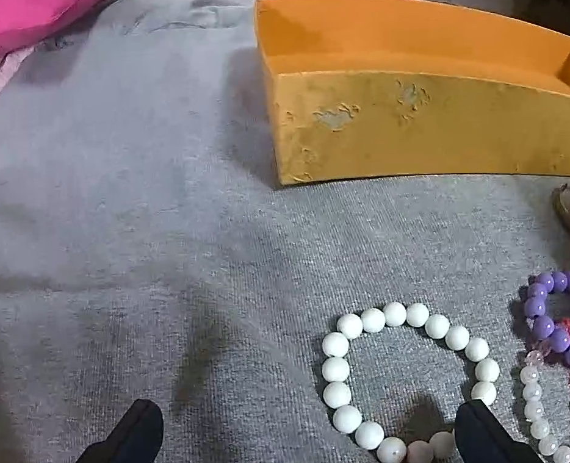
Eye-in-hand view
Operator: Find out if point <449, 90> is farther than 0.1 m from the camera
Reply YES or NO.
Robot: YES
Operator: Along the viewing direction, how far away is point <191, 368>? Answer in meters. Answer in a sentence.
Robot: Point <191, 368> sits 0.129 m from the camera.
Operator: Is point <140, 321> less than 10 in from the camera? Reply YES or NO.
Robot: YES
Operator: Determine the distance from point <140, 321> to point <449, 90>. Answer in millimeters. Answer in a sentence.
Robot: The estimated distance from point <449, 90> to point <140, 321> is 172 mm.
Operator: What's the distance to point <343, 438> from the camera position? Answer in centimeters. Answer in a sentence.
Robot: The camera is separated from point <343, 438> by 10.8 cm.
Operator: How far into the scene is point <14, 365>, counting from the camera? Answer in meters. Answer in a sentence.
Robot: The distance from the camera to point <14, 365> is 0.130 m.
